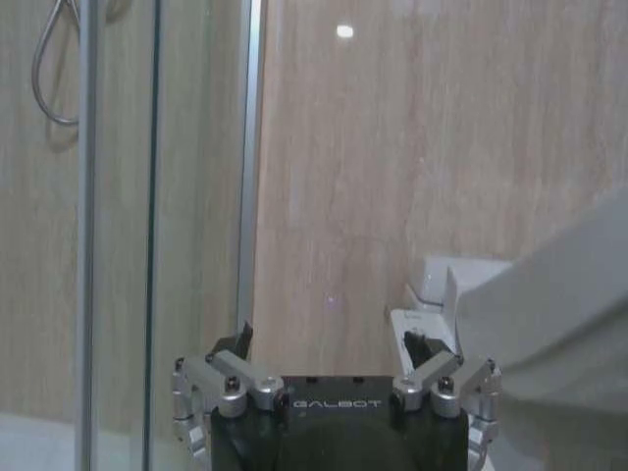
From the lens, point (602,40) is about 635 mm away.
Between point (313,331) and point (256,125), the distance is 348 mm.
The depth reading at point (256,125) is 635 mm.
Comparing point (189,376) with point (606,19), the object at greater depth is point (606,19).
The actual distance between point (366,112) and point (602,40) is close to 487 mm.
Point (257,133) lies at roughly 642 mm from the camera.
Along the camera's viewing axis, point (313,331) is 701 mm out.
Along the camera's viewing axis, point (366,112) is 649 mm out.
